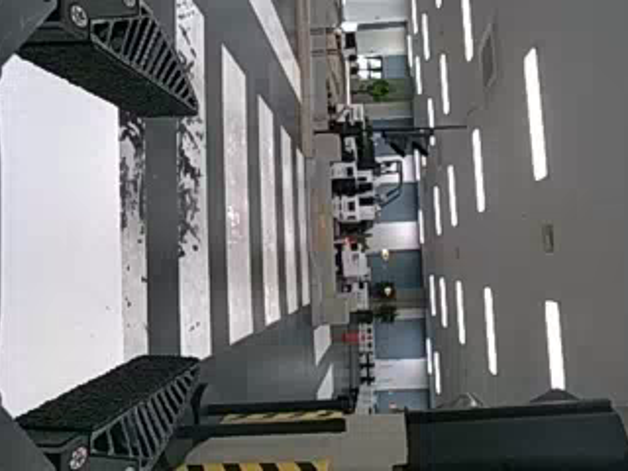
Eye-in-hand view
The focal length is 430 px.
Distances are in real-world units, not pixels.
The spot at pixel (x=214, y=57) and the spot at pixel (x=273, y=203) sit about 1.75 m from each other.
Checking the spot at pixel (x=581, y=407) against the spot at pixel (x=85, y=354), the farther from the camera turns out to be the spot at pixel (x=581, y=407).
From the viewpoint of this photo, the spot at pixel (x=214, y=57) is 3.13 m away.
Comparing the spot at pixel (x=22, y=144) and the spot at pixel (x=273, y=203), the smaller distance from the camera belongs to the spot at pixel (x=22, y=144).
